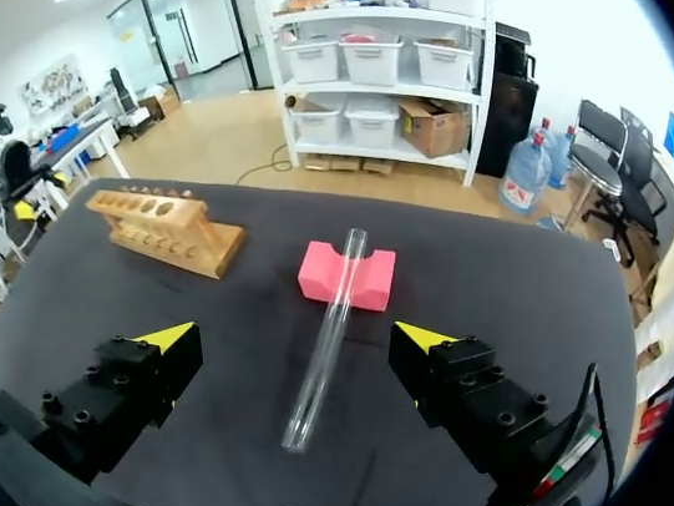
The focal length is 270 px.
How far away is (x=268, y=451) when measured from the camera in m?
0.162

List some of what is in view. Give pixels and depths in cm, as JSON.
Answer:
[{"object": "pink block", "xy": [376, 278], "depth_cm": 21.6}, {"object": "test tube", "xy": [324, 344], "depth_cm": 22.2}]

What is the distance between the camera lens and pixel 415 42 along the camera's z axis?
3.005 feet

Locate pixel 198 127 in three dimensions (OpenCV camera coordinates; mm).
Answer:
(-1498, -1380, 2375)

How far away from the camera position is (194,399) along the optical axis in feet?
0.612

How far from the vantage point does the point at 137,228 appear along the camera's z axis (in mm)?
305

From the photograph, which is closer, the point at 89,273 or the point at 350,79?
the point at 89,273

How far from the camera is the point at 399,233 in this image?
0.974 ft

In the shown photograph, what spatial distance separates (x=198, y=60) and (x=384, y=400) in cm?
479.4

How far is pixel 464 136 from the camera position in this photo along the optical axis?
1328 mm

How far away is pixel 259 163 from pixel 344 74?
907 mm

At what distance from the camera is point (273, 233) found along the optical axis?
0.307 meters

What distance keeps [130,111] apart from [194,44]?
151.0cm

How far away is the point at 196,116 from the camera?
2614mm

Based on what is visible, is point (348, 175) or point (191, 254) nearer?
point (191, 254)

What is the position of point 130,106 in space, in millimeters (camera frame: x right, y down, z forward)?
(-2890, -2074, 2440)

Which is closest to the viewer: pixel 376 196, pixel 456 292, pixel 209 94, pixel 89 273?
pixel 456 292

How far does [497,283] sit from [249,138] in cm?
224.9
